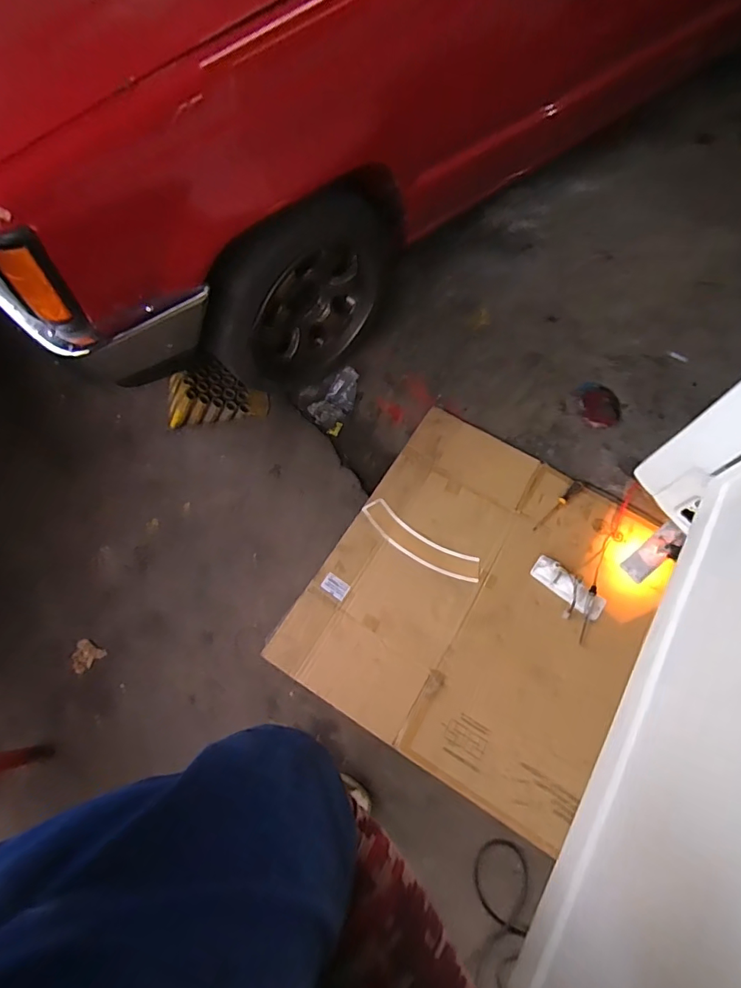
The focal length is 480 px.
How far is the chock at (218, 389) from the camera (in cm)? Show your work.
Opposite edges: (168, 410), (267, 396)
Physical span: about 32.5 cm
Span in the image = sqrt((267 - 168)^2 + (410 - 396)^2) = 100 px
Depth = focal length * physical span / span in the image = 480 * 32.5 / 100 = 156.0 cm
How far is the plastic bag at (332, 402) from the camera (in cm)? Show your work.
Opposite edges: (353, 368), (319, 428)
Physical span: about 24.2 cm
Span in the image = sqrt((353 - 319)^2 + (428 - 368)^2) = 69 px
Depth = focal length * physical span / span in the image = 480 * 24.2 / 69 = 168.3 cm
